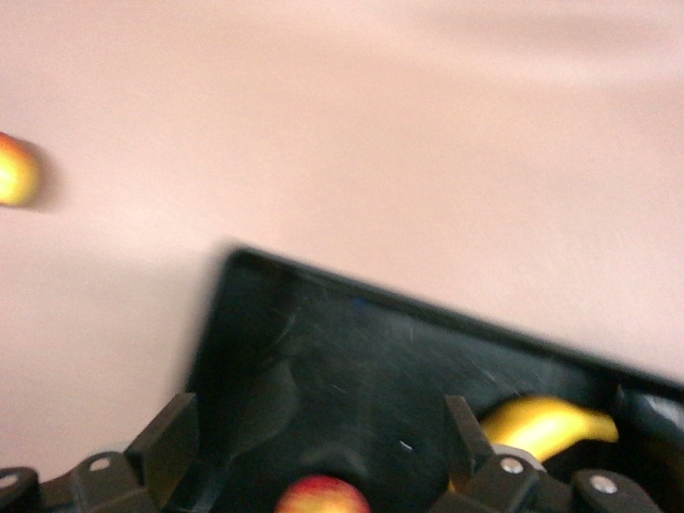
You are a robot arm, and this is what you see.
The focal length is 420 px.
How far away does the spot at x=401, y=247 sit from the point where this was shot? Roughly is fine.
About 337 millimetres.

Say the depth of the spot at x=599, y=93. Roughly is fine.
333 millimetres from the camera.

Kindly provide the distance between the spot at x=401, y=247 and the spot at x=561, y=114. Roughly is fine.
Roughly 169 millimetres in a straight line.

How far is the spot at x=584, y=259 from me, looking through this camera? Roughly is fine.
Looks like 326 millimetres.

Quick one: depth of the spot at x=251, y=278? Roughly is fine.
It's 341 millimetres away.

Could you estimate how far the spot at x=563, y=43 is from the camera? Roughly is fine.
Around 337 millimetres.

